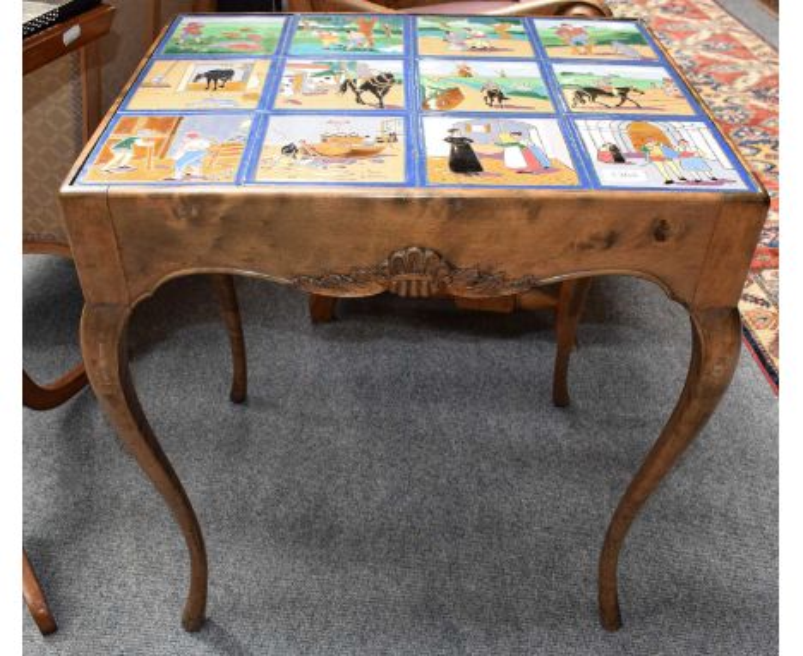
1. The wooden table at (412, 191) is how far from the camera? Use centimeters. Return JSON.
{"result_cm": 117.4}
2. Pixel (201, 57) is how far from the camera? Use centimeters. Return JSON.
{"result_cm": 141.9}
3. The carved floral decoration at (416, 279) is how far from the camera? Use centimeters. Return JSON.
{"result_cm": 122.6}
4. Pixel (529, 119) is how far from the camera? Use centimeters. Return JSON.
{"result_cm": 130.6}
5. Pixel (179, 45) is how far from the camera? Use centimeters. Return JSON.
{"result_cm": 144.8}
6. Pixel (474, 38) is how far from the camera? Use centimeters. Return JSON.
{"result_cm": 150.4}
